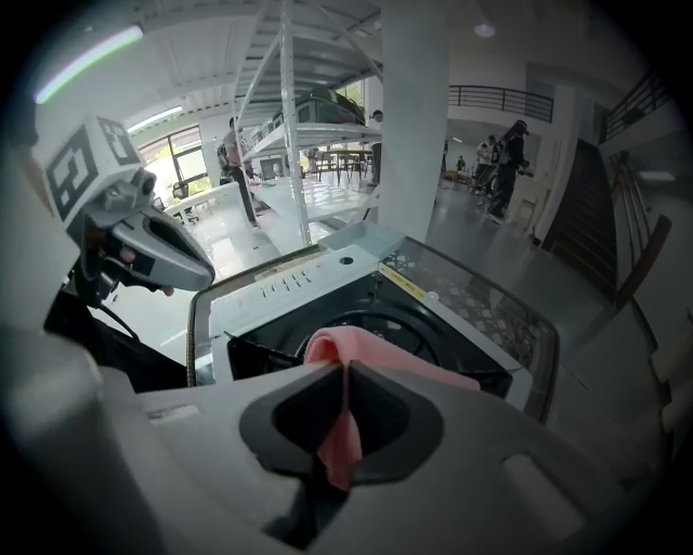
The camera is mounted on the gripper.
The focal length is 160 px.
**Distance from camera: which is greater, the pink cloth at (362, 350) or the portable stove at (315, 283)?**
the portable stove

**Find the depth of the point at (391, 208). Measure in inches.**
32.3 inches

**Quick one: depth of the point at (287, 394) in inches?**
2.4 inches

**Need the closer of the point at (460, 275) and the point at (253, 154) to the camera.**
the point at (460, 275)

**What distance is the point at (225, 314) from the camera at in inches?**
6.8 inches

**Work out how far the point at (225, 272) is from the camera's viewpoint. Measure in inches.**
58.5 inches

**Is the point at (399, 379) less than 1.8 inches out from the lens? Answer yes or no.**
no

